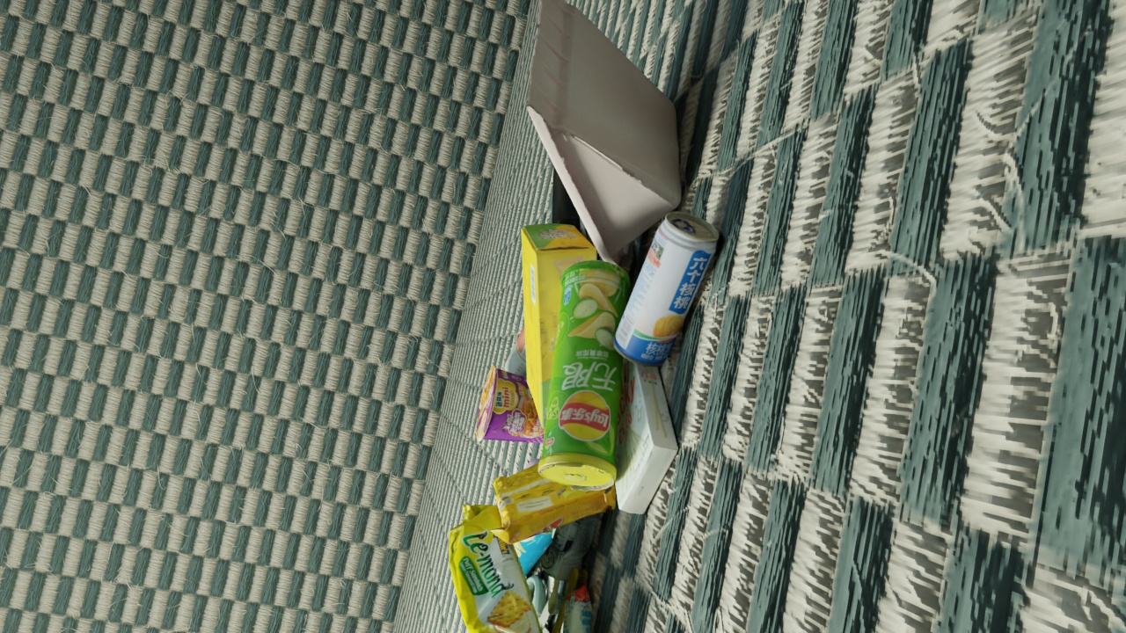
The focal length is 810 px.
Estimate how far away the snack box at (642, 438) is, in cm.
75.8
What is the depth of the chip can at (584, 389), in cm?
77.7
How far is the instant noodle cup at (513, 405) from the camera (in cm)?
116.4
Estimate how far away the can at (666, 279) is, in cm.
71.9
